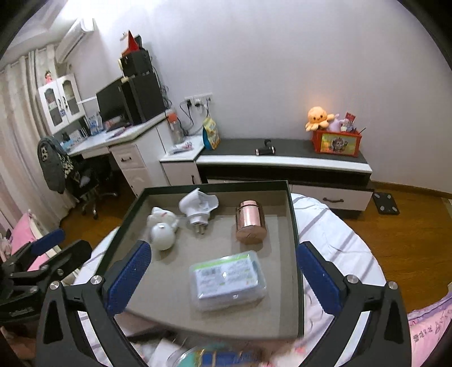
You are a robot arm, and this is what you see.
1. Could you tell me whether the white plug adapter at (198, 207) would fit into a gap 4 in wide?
Yes.
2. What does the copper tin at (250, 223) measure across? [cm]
4.2 cm.
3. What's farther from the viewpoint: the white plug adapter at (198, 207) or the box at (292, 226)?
The white plug adapter.
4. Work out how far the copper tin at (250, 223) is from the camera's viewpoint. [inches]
9.2 in.
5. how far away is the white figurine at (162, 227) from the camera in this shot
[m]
0.257 m.
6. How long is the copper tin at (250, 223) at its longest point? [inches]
2.7 in.
